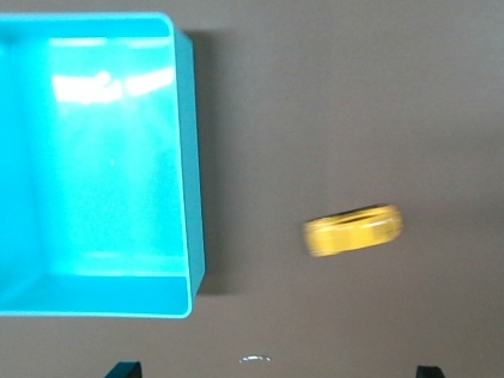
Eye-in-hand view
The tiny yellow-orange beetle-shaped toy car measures 51 millimeters across.
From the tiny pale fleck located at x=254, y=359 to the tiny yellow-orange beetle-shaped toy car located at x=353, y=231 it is 232 millimeters.
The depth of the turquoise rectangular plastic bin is 532 millimeters.
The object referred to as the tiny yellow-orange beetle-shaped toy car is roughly 126 millimeters long.
